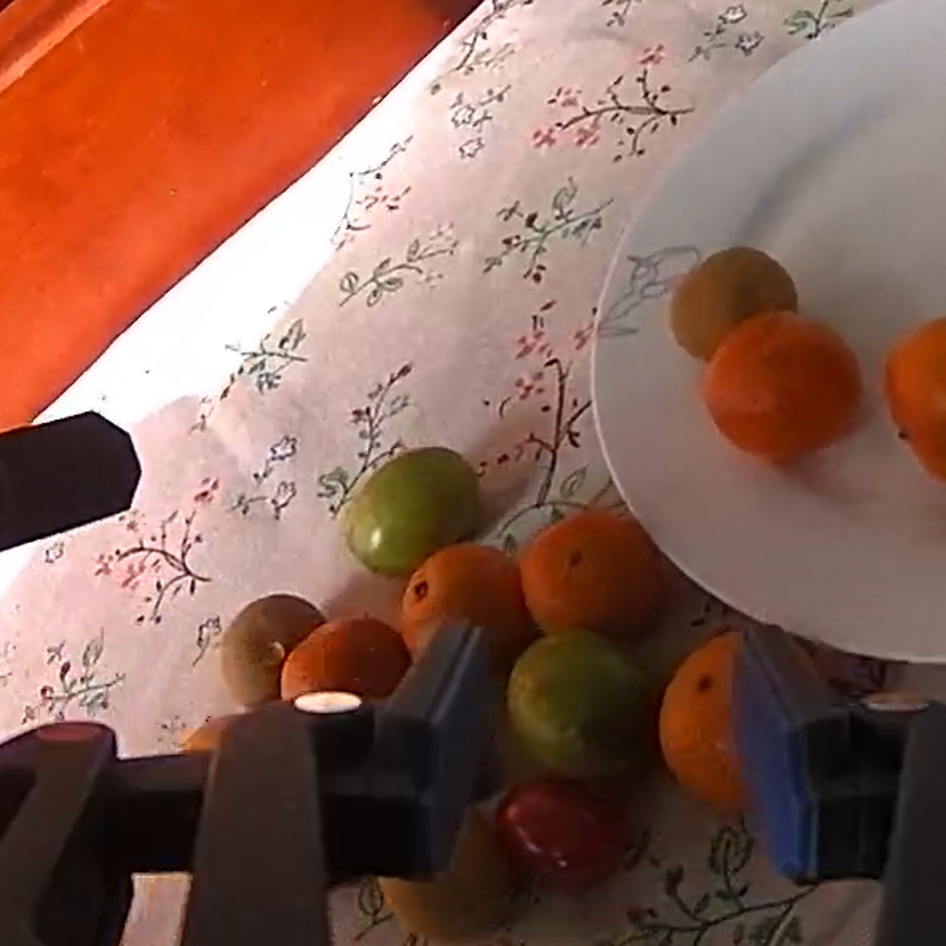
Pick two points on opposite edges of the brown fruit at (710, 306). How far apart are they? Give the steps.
True size ≈ 3.0 cm
Opposite edges: (671, 330), (780, 265)
Apparent size = √((780 − 671)² + (330 − 265)²) = 127 px
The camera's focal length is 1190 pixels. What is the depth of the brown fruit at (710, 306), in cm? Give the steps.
Depth = focal length × true size / apparent size = 1190 × 3.0 / 127 = 28.1 cm
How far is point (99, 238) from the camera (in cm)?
43.4
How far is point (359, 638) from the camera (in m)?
0.25
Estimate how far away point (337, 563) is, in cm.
30.9
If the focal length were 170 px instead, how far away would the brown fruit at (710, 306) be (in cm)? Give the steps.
Depth = focal length × true size / apparent size = 170 × 3.0 / 127 = 4.0 cm
